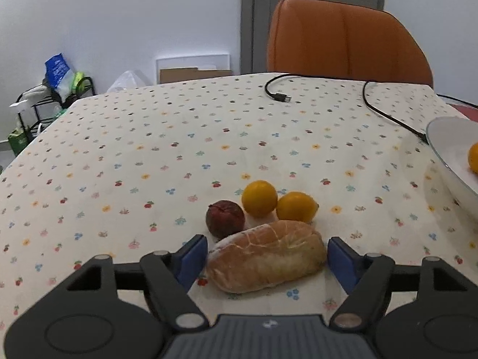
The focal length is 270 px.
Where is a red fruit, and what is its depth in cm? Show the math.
Pixel: (225, 216)
Edge pixels: (206, 225), (243, 211)
Apparent size = sqrt((243 - 206)^2 + (225 - 211)^2) = 40 px
Physical size ≈ 2.5 cm
Depth = focal length * physical size / apparent size = 270 * 2.5 / 40 = 16.9 cm
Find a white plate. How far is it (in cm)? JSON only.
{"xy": [450, 136], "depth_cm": 25.4}
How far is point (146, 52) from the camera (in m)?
1.38
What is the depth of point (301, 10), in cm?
49.0
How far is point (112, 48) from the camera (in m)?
1.32
